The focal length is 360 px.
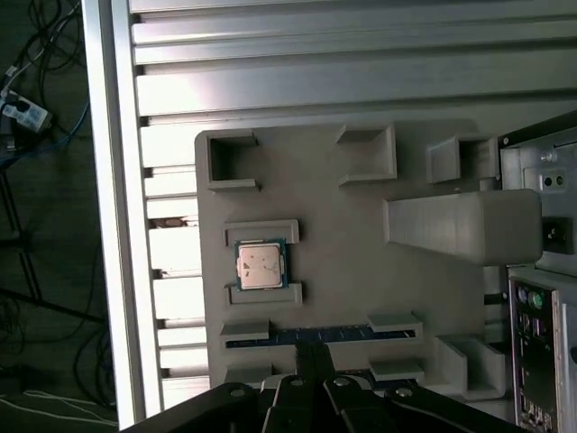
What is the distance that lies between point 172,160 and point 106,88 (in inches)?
2.95

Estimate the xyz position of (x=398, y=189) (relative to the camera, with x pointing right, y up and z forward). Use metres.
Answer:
(0.084, 0.024, 0.274)

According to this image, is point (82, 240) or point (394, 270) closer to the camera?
point (394, 270)

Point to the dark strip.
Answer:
(316, 336)

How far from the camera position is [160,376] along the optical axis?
0.283 metres

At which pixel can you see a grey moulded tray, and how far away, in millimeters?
(360, 244), 275 millimeters

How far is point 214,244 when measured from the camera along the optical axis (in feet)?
0.892

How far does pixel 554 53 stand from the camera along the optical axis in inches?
10.96

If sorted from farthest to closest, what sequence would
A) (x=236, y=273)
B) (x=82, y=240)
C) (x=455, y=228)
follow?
(x=82, y=240) → (x=236, y=273) → (x=455, y=228)

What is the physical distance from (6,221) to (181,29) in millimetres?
1142

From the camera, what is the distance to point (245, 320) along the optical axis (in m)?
0.274

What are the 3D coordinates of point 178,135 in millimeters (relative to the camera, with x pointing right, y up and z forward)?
(-86, 67, 276)

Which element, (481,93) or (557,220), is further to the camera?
(481,93)

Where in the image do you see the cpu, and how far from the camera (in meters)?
(260, 265), 0.260 meters

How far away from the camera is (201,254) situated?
272 millimetres

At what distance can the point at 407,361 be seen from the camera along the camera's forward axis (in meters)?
0.275

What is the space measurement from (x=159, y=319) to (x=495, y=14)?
0.359m

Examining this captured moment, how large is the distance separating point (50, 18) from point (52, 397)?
1.192 m

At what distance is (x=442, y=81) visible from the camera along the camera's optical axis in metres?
0.278

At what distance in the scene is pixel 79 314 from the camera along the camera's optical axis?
42.01 inches
